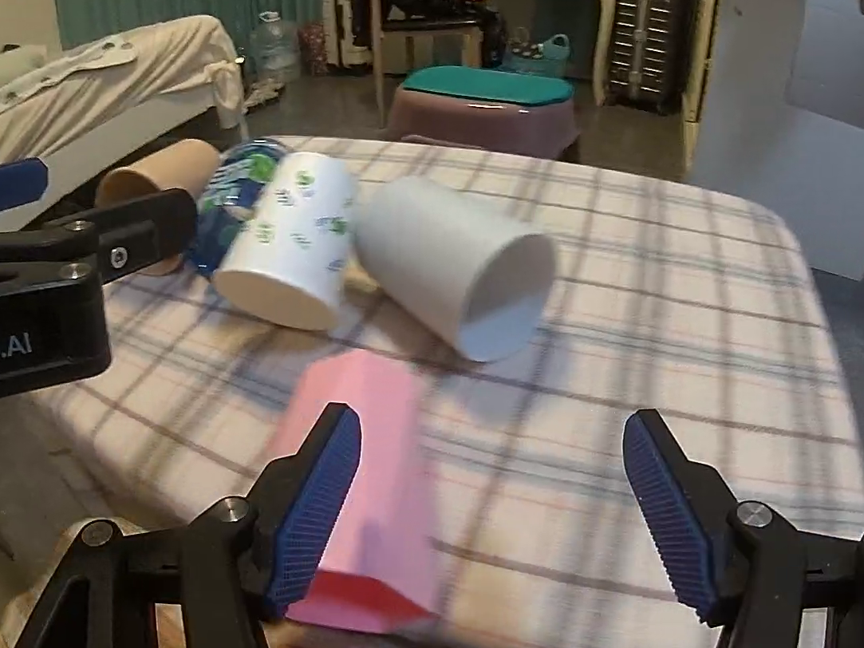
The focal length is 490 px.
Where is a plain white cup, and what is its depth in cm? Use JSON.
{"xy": [469, 270], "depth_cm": 21.2}
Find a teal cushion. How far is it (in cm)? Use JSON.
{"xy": [464, 82], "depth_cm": 83.6}
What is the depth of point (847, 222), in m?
1.082
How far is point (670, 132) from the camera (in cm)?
199.9
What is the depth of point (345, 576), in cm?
11.8
